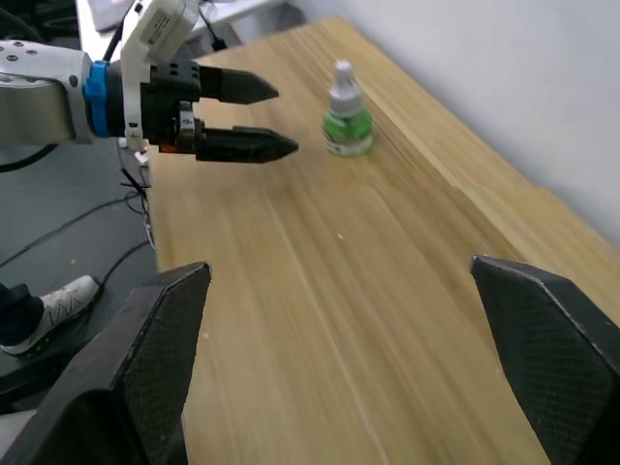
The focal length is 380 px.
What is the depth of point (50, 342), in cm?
98.1
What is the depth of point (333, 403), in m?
0.222
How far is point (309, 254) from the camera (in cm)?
28.8
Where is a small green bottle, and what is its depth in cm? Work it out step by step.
Pixel: (347, 123)
Edge pixels: (347, 61), (347, 157)
Size in the image = 157 - 61 = 96 px
Real size ≈ 8.1 cm
Distance from the camera = focal length · real size / size in the image = 380 · 8.1 / 96 = 32.1 cm
